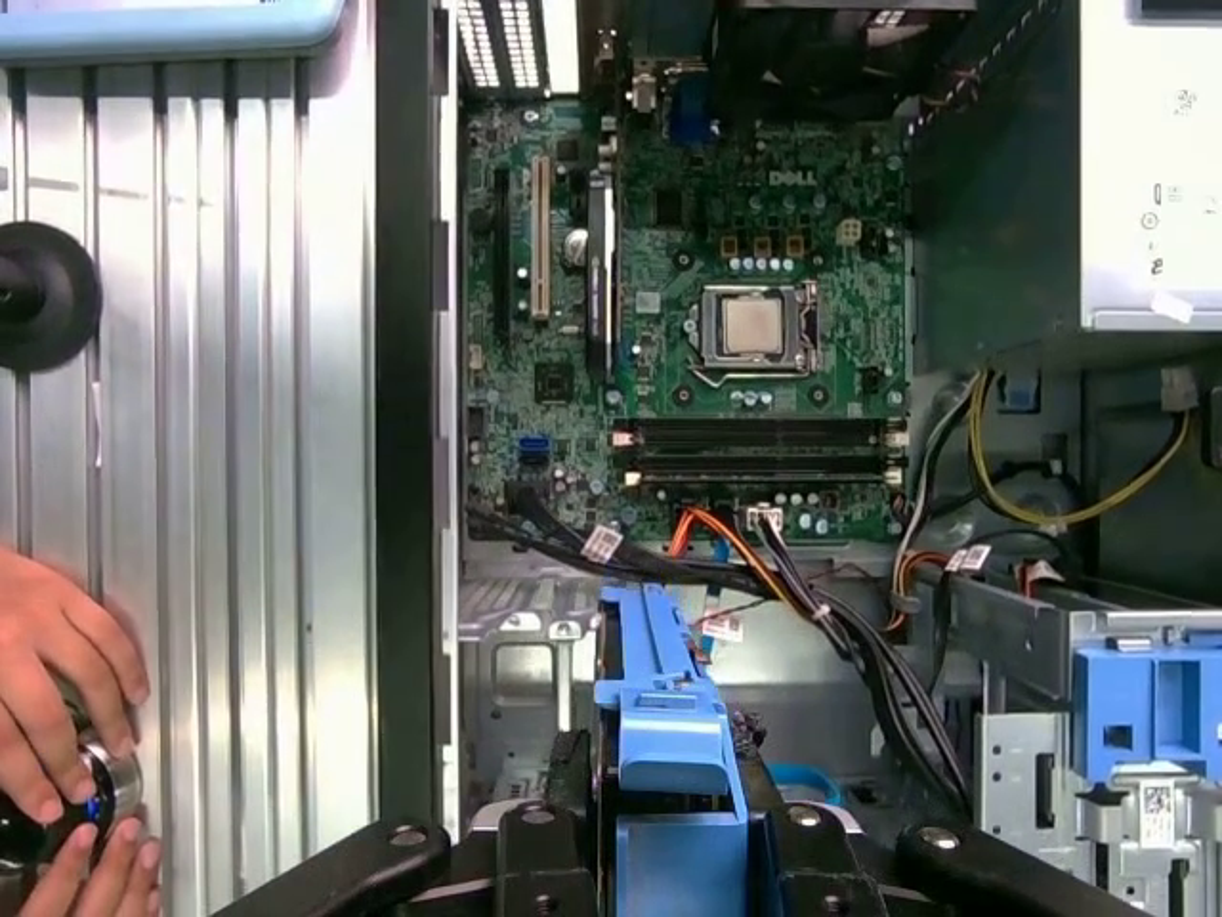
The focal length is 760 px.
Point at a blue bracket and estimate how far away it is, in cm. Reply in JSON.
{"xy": [680, 864], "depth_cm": 11.9}
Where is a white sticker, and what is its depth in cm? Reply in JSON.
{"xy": [1156, 793], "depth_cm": 27.5}
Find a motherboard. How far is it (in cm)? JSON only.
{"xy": [684, 291], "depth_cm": 41.7}
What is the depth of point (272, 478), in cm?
43.2
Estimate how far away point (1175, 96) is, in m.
0.280
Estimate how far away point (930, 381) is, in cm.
43.3
